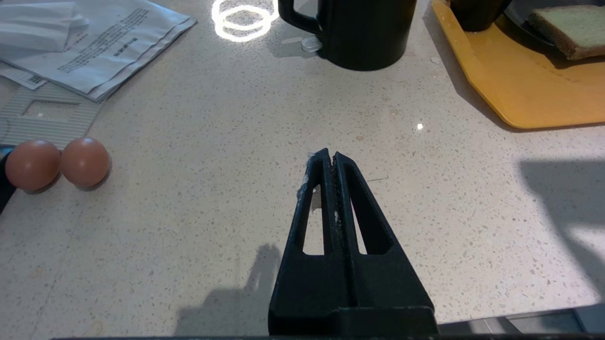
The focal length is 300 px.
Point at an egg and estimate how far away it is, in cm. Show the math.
Location: (32, 164)
Edge pixels: (29, 191), (34, 139)
Apparent span = √((34 - 29)² + (191 - 139)²) = 52 px
Actual span ≈ 6.0 cm
Depth = focal length × actual span / apparent span = 300 × 6.0 / 52 = 34.6 cm
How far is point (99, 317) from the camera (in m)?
0.282
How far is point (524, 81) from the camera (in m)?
0.426
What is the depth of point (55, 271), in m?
0.304
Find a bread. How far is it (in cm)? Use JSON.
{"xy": [570, 24], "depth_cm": 42.8}
